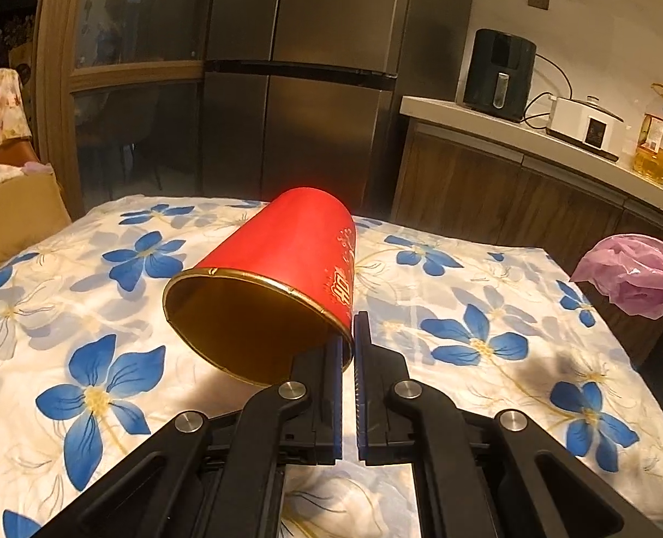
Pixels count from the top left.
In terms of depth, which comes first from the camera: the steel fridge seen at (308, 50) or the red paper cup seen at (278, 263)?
the red paper cup

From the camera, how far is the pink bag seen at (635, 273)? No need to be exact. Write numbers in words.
one hundred thirty-nine millimetres

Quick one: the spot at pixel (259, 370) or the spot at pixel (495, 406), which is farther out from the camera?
the spot at pixel (495, 406)

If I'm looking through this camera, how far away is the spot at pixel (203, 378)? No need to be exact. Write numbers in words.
two hundred five millimetres

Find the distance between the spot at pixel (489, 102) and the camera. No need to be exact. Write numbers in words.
eight hundred ninety-six millimetres

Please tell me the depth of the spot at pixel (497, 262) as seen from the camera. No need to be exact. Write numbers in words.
four hundred fifty-four millimetres

